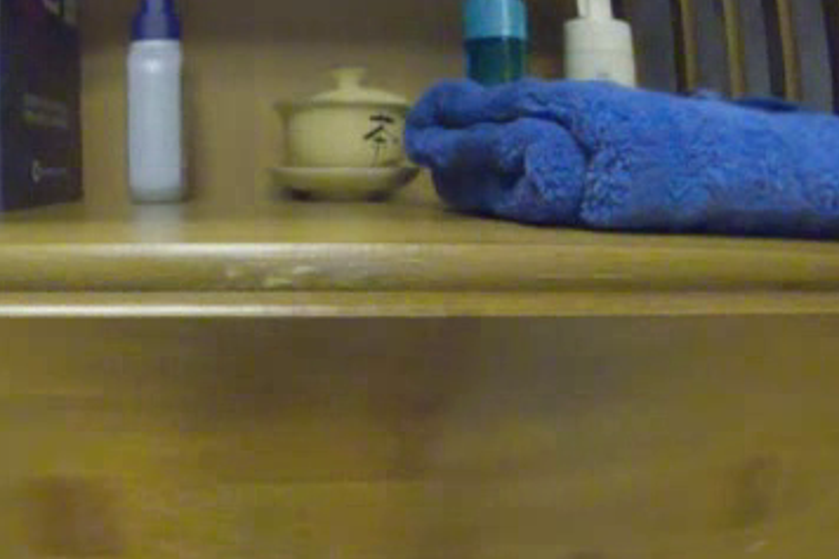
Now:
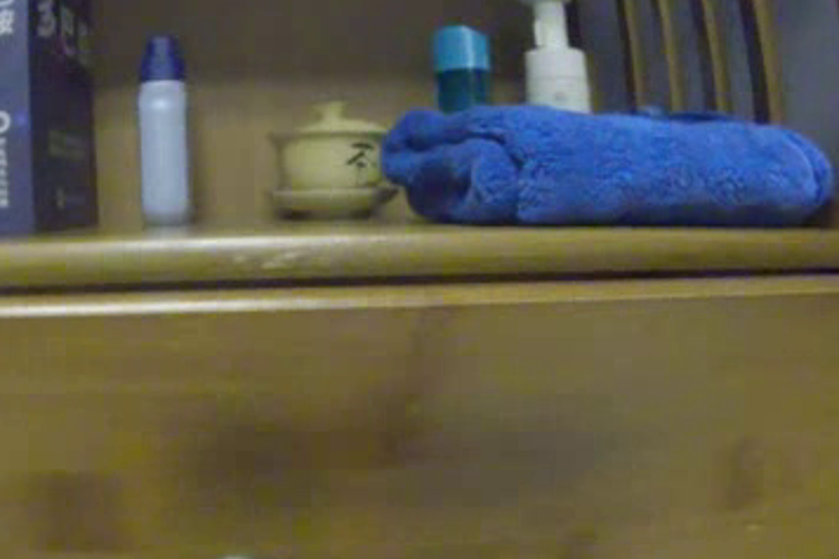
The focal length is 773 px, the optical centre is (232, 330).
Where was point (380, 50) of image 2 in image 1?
[402, 14]
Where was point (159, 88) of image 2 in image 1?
[151, 48]
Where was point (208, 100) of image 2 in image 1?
[206, 62]
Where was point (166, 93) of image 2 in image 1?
[159, 53]
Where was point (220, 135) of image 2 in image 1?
[218, 102]
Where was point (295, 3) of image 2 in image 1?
out of view
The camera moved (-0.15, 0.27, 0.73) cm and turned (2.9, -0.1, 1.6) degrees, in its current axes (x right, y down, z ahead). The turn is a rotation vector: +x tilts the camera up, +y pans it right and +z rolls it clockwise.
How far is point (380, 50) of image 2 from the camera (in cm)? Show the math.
Same point in image 1: (402, 14)
Lens distortion: too large to triangulate
Depth: about 53.9 cm
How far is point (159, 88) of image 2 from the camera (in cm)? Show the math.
Same point in image 1: (151, 48)
Lens distortion: too large to triangulate
Depth: about 46.5 cm
